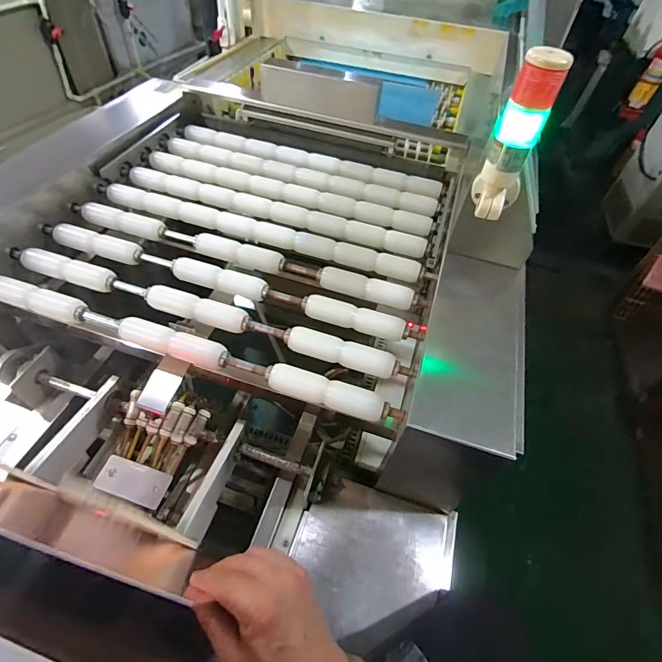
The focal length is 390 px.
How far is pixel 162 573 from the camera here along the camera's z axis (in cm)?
54.0

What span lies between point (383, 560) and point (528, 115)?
2.217 ft

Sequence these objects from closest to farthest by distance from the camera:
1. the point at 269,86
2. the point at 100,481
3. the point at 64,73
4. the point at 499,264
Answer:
the point at 100,481 < the point at 499,264 < the point at 269,86 < the point at 64,73

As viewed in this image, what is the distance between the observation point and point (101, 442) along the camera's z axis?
72.8 cm

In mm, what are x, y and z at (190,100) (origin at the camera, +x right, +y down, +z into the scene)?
(-400, -658, 1105)

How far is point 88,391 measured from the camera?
0.756 meters

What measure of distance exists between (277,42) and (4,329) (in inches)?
54.09

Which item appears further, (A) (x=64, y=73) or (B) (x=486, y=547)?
(A) (x=64, y=73)

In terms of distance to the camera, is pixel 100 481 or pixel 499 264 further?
pixel 499 264

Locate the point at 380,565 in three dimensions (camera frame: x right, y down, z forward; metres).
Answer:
(0.080, 0.383, 0.632)

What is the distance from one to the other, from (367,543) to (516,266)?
55.1 cm

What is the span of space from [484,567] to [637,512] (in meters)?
0.641

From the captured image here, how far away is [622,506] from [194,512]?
1.720 m

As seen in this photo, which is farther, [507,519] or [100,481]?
[507,519]

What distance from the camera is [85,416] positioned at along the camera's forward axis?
67.9 centimetres

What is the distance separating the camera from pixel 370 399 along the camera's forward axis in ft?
1.921

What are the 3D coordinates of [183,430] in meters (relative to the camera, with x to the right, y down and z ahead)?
(-0.262, 0.176, 0.687)

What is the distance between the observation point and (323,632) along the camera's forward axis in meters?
0.311

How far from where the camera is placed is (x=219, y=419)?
2.504 feet

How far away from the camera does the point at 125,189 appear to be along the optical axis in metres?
0.894

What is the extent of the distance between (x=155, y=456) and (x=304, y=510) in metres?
0.283

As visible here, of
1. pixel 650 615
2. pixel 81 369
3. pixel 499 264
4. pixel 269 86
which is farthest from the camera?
pixel 650 615

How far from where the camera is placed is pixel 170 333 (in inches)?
25.67
